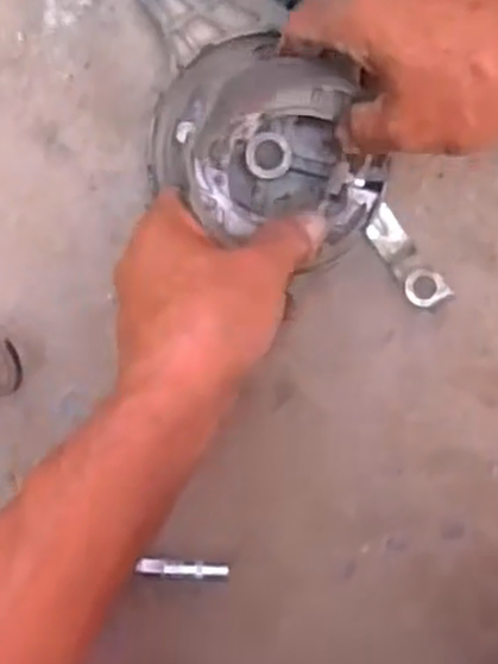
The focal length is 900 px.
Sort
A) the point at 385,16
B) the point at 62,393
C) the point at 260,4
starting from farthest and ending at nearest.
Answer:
1. the point at 62,393
2. the point at 260,4
3. the point at 385,16

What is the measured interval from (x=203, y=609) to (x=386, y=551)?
0.114 metres

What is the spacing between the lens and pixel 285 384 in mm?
518

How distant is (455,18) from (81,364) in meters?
0.281

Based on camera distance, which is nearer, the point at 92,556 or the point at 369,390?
the point at 92,556

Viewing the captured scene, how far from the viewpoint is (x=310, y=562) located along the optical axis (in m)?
0.539

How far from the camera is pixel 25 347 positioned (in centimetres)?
51.7

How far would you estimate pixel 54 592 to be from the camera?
13.03 inches

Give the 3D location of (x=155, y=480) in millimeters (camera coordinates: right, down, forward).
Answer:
(-37, 60, 365)

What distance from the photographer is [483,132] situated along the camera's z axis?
358 mm

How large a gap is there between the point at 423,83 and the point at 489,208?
0.161 metres

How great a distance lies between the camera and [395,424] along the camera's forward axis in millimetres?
532

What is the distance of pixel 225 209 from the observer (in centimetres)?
44.9

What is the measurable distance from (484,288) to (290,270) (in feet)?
0.492

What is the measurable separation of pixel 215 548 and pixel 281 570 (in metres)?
0.043

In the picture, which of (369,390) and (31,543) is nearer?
(31,543)

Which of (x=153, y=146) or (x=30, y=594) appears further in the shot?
(x=153, y=146)

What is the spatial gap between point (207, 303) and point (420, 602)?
265mm

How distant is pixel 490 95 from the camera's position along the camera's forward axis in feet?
1.138

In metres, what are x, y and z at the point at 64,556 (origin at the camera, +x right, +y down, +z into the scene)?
(-0.067, 0.082, 0.334)

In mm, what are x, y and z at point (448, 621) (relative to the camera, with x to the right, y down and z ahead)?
(122, 176, 547)

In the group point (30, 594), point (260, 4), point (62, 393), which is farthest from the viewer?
point (62, 393)

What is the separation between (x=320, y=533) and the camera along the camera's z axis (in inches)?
21.14
